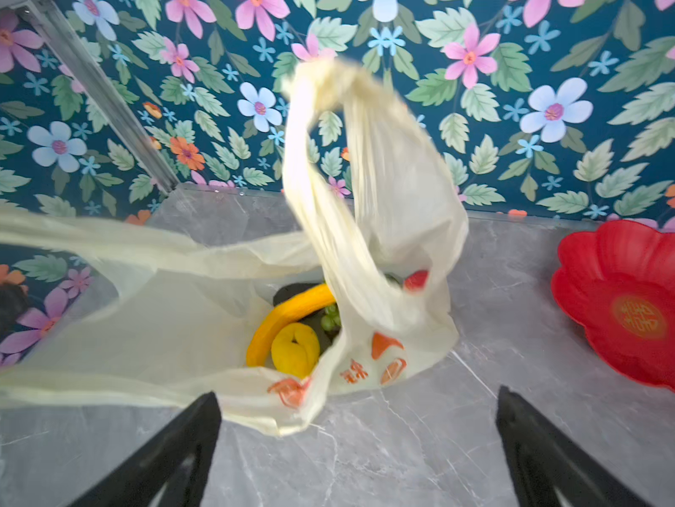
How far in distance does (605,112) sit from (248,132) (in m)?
0.612

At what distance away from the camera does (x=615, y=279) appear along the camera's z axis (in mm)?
410

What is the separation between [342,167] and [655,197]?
545 mm

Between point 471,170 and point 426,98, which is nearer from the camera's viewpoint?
point 426,98

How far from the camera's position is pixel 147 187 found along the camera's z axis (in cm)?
77.1

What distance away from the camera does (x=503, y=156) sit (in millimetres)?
465

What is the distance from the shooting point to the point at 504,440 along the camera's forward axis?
3.46 inches

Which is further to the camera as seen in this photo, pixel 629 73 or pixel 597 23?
pixel 629 73

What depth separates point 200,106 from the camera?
590 mm

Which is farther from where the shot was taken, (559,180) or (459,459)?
(559,180)

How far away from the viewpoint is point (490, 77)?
390 mm

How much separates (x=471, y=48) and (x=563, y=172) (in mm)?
253

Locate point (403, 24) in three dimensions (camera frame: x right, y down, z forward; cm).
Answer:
(9.3, -29.6, 37.8)

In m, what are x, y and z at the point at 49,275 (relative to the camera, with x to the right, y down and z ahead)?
(-0.575, 0.040, 0.613)

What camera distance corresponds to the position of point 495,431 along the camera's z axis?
1.109ft

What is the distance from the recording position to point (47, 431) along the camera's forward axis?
1.473 ft

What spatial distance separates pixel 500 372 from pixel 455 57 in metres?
0.416
